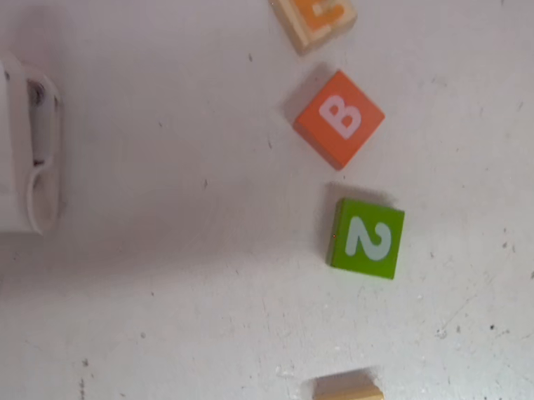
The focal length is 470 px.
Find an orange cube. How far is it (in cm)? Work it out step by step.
Position in the image: (338, 120)
Edges: (315, 148), (362, 93)
Span in the image = √((362 − 315)² + (148 − 93)²) = 72 px
Physical span ≈ 3.2 cm
Depth = focal length × physical span / span in the image = 470 × 3.2 / 72 = 20.9 cm
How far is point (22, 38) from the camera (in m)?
0.204
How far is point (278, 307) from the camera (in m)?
0.215
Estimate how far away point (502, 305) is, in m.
0.230
